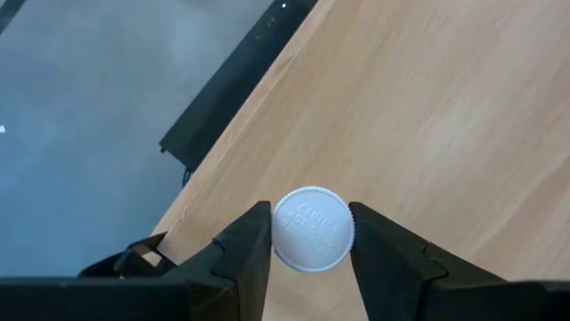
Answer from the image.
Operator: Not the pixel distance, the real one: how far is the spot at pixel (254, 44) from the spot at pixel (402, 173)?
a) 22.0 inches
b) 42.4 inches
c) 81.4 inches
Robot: a) 22.0 inches
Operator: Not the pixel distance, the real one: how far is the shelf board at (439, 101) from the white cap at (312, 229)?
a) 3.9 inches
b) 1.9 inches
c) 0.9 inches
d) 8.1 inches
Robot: a) 3.9 inches
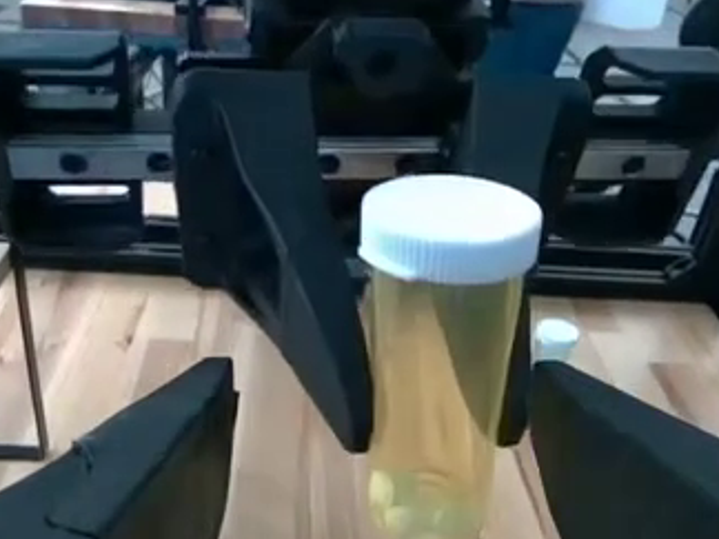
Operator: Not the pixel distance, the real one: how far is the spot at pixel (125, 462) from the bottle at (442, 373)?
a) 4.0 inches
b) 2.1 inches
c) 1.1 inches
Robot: b) 2.1 inches
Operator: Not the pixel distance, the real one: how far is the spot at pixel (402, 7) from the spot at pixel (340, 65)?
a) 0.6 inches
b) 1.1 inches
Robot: b) 1.1 inches
